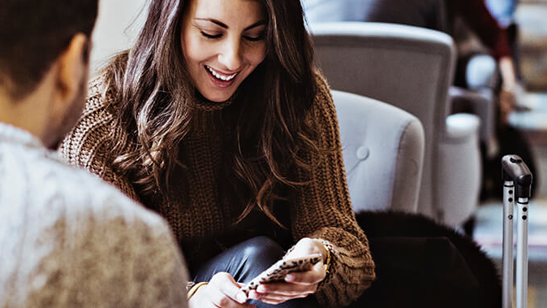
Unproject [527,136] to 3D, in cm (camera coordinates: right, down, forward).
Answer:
(144, -10, 578)

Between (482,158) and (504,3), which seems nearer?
(482,158)

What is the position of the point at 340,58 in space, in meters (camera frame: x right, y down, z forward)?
(0.19, -0.27, 2.86)

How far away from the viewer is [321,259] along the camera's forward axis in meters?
1.73

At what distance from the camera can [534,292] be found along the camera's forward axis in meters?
3.41

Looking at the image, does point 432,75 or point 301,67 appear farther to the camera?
point 432,75

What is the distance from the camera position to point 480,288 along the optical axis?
1.96 m

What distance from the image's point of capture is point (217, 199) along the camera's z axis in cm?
194

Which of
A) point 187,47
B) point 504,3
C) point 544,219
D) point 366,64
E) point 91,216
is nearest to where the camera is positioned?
point 91,216

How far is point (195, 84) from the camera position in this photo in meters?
1.90

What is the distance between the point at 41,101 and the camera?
0.97 meters

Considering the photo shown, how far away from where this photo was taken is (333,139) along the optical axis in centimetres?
198

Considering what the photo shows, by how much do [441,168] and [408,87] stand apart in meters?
0.33

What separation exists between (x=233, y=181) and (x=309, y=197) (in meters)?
0.15

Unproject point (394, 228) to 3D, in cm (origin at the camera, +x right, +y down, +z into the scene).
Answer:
(24, 15, 206)

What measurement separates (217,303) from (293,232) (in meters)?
0.34

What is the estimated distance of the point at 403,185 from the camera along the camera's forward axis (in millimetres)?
2285

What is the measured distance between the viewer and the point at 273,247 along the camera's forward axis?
182 centimetres

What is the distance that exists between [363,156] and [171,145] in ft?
1.99

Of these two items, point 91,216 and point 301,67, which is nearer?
point 91,216

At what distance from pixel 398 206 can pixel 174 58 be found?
28.2 inches

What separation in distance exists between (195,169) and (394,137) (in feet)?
1.77

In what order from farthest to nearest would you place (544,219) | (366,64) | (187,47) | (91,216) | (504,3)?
(504,3), (544,219), (366,64), (187,47), (91,216)
